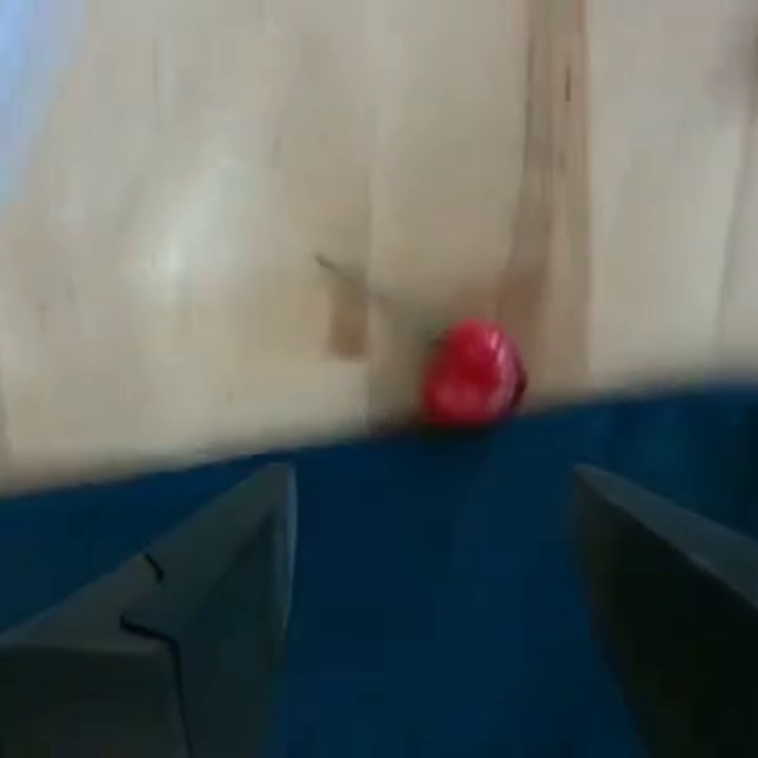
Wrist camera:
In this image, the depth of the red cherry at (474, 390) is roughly 6.3 inches.
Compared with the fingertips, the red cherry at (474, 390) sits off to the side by 0.4 inches to the right.
